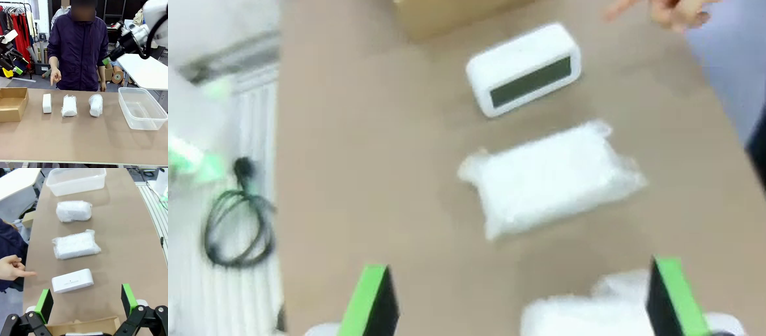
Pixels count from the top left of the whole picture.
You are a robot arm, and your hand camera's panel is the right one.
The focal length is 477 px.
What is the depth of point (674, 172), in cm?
53.9
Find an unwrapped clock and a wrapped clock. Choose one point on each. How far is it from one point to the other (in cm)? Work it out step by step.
Unwrapped clock: at (523, 70), depth ≈ 54.6 cm
Wrapped clock: at (550, 177), depth ≈ 50.0 cm
Offset in the image plane ≈ 12.2 cm
Depth offset = 54.6 − 50.0 = 4.6 cm
Distance = √(offset in the image plane² + depth offset²) = √(12.2² + 4.6²) = 13.0 cm
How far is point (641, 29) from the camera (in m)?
0.642
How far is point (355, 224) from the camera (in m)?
0.556
